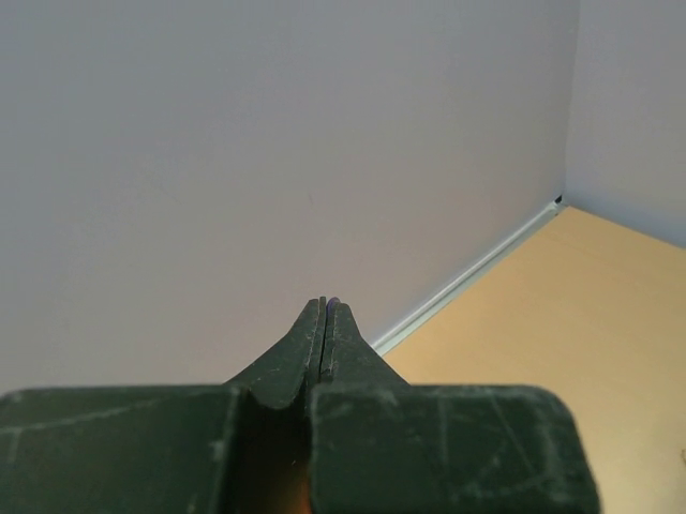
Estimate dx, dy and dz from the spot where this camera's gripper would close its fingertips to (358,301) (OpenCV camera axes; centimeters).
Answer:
(2.6, 4.6, 53.1)

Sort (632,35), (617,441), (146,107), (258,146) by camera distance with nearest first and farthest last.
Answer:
(146,107) < (258,146) < (617,441) < (632,35)

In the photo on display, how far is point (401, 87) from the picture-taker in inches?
21.18

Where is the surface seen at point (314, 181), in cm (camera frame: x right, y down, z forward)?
(-4.0, -10.3, 53.0)

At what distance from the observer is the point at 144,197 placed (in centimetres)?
42.3

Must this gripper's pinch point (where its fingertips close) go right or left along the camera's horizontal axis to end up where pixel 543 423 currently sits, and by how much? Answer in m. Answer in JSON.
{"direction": "right", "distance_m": 0.021}

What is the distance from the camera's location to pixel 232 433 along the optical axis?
3.8cm

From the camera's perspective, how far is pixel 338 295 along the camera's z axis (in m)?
0.648

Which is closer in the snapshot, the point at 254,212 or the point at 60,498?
the point at 60,498

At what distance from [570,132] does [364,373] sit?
874mm

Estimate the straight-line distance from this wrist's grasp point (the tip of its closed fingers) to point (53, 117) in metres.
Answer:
0.346

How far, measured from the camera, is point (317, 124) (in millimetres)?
496

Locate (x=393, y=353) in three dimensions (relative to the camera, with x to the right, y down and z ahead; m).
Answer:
(0.083, 0.157, 0.726)

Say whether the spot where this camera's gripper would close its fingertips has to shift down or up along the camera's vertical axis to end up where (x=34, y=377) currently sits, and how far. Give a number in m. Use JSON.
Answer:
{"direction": "down", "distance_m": 0.106}

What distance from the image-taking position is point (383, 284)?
2.289ft

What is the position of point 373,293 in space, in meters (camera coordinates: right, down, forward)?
(0.045, 0.051, 0.693)

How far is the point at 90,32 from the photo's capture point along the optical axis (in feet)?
1.119

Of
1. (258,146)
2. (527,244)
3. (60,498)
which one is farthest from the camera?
(527,244)

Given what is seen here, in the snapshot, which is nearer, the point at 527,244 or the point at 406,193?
the point at 406,193

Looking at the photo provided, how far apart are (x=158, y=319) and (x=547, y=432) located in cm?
52.2

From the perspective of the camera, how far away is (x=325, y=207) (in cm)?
55.8

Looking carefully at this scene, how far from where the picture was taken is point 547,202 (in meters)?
0.877

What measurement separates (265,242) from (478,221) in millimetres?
422

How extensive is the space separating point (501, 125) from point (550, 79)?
12.5 centimetres

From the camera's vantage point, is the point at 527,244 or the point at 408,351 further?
the point at 527,244

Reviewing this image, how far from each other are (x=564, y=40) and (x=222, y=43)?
56.5 centimetres

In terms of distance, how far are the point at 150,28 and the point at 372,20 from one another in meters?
0.241
